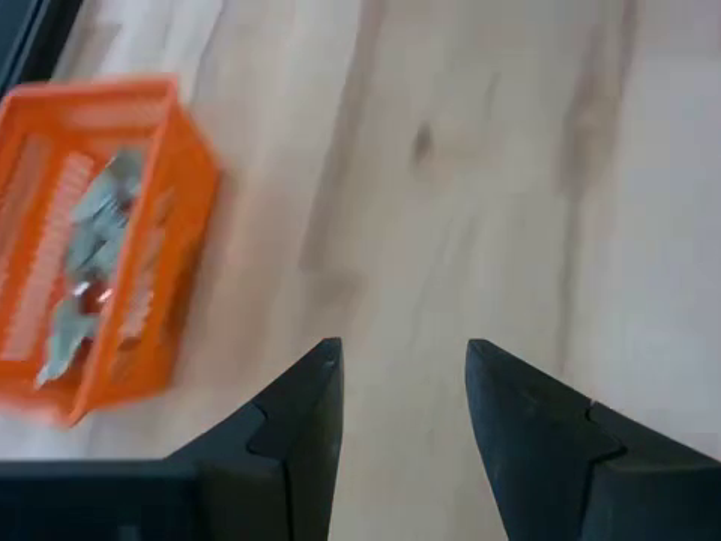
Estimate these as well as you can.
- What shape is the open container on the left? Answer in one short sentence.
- It is roughly rectangular.
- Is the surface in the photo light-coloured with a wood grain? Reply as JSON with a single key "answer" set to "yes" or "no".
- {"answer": "yes"}
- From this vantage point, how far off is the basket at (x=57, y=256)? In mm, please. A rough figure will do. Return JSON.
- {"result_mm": 270}
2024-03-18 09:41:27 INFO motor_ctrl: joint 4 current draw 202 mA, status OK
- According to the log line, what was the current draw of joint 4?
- 202 mA
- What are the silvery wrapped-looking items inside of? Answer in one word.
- Basket
